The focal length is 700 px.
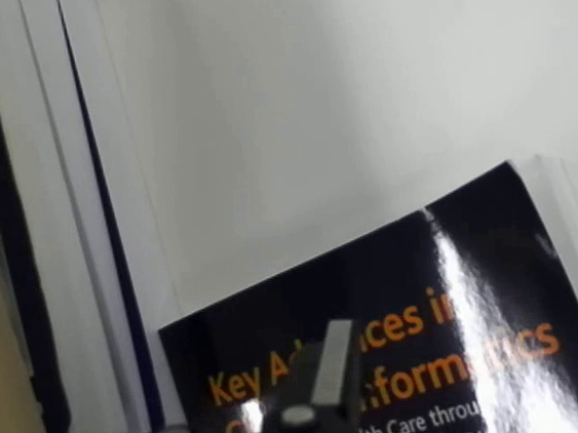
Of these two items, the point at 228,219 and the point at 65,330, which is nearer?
the point at 65,330

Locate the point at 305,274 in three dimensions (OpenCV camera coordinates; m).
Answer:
(0.006, 0.019, 0.225)

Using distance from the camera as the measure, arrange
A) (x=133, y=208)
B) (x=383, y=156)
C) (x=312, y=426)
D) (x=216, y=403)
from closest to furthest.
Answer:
(x=312, y=426)
(x=383, y=156)
(x=216, y=403)
(x=133, y=208)

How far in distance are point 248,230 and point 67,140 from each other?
0.070 metres

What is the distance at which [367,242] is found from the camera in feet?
0.691

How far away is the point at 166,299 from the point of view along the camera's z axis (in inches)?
10.83

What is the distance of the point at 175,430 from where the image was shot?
114mm

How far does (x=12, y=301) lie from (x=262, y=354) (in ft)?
0.262

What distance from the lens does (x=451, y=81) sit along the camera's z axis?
0.210 m

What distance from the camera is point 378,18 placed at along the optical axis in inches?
8.84

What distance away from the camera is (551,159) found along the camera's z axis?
192mm

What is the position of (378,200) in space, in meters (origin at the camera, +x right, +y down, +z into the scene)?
(0.029, -0.005, 0.224)

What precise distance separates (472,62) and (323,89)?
0.052m

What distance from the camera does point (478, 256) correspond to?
189mm

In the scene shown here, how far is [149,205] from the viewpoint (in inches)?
11.11

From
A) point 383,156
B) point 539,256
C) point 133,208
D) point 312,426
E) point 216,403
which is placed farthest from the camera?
point 133,208

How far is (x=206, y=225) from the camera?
0.873 ft

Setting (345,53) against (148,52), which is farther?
(148,52)

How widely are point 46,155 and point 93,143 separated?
2.7cm

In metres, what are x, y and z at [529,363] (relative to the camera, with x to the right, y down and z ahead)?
(0.065, 0.040, 0.180)

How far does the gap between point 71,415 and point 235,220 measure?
8.3cm

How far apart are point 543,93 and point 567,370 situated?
0.256 feet
